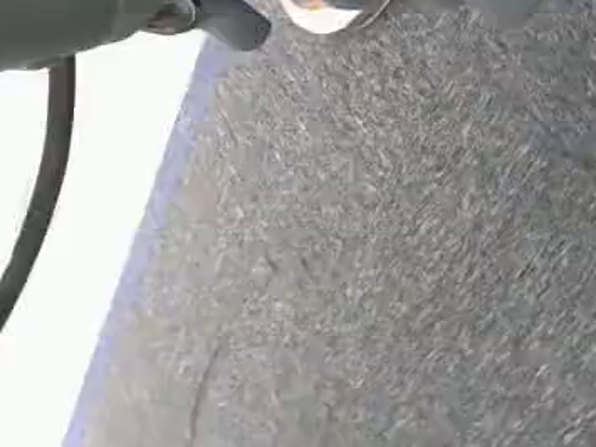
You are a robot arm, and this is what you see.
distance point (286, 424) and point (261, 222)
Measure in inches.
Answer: 12.7in
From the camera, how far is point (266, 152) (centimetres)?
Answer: 118.3cm
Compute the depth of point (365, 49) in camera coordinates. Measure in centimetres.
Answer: 94.0cm
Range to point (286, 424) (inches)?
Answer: 45.3in
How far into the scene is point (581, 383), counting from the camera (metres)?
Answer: 0.669m
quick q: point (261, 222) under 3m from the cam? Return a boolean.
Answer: true
